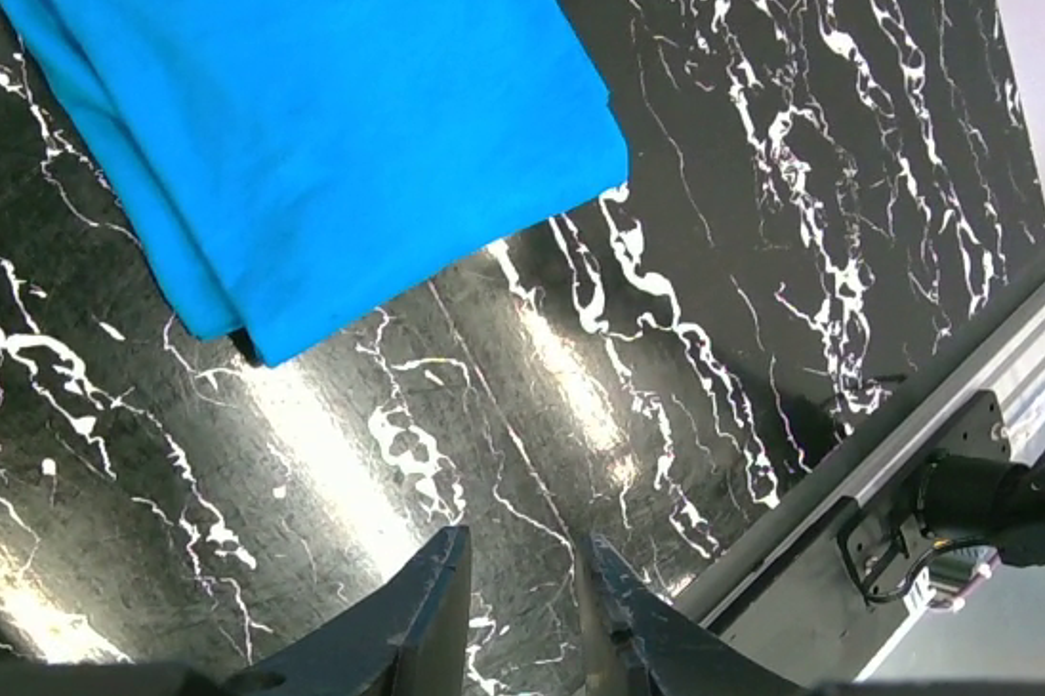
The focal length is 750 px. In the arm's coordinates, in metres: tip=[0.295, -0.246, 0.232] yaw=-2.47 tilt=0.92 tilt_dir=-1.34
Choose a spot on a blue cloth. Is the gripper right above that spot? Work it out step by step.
Blue cloth: pixel (307, 145)
Going straight down, the gripper lands at: (290, 462)
Error right in the picture ≈ 0.000 m
Error up in the picture ≈ 0.132 m
Picture right, in the arm's axes = (cos(yaw), sin(yaw)) = (cos(-2.47), sin(-2.47)) = (-0.783, -0.622)
Picture up, in the arm's axes = (-sin(yaw), cos(yaw)) = (0.622, -0.783)
Move = error right × picture right + error up × picture up = 0.000 × (-0.783, -0.622) + 0.132 × (0.622, -0.783) = (0.082, -0.103) m
Target = tip + move = (0.295, -0.246) + (0.082, -0.103) = (0.377, -0.349) m
Distance to move = √(0.082² + (-0.103)²) = 0.132 m
Lined up (within 0.02 m)? 0.132 ≥ 0.02, so no
